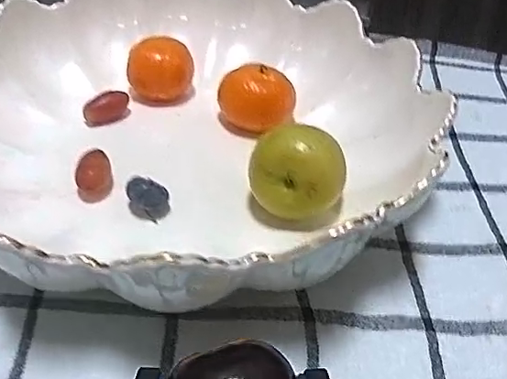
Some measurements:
In reality, the green fruit is 1.8 inches wide.
Straight-line distance, the white scalloped bowl @ (0, 134) to the blueberry @ (148, 196): 4.2 inches.
